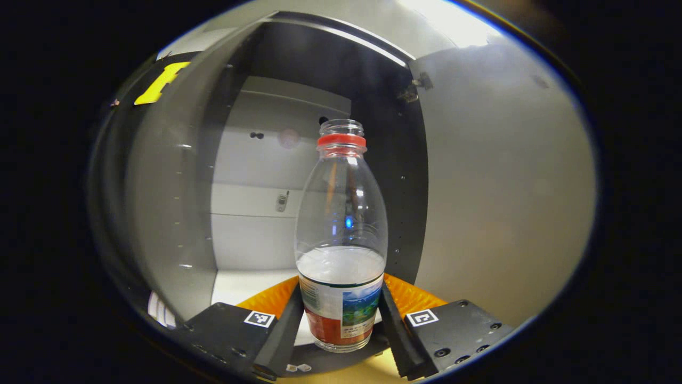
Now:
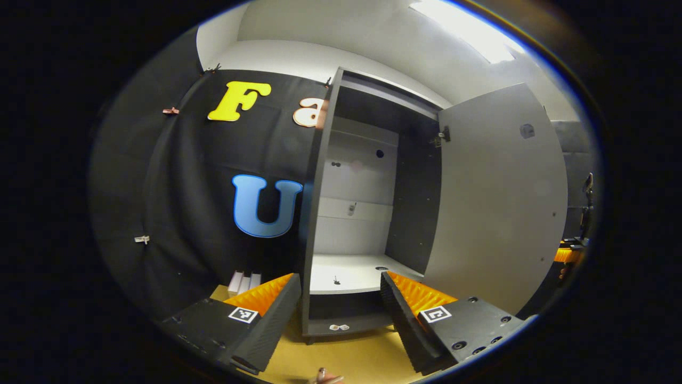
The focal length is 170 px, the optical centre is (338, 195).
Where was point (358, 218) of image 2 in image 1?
[292, 215]
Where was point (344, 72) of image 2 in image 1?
[277, 13]
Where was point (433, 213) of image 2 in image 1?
[417, 199]
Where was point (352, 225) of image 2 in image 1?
[285, 227]
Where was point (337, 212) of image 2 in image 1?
[258, 206]
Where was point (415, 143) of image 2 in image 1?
[374, 103]
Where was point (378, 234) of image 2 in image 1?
hidden
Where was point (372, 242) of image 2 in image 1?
hidden
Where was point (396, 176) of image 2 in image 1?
hidden
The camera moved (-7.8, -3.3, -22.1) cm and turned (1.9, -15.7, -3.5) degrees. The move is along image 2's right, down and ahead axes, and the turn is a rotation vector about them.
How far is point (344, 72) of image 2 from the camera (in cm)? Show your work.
In image 1: (277, 13)
Lens distortion: too large to triangulate
Depth by eye ~ 34.7 cm
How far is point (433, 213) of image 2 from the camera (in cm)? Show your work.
In image 1: (417, 199)
Lens distortion: too large to triangulate
Depth by eye ~ 44.6 cm
